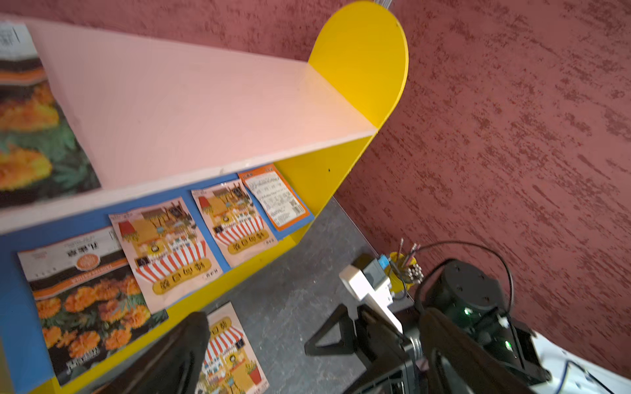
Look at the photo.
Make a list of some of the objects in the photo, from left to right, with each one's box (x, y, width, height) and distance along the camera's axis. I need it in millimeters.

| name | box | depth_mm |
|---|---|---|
| yellow and white shelf | [0, 1, 408, 392] | 184 |
| orange flower seed packet | [18, 227, 150, 159] | 294 |
| pink striped packet | [109, 198, 114, 115] | 366 |
| pink striped packet | [191, 179, 86, 88] | 450 |
| pink striped packet | [195, 302, 74, 92] | 437 |
| orange and white packet | [239, 164, 71, 67] | 542 |

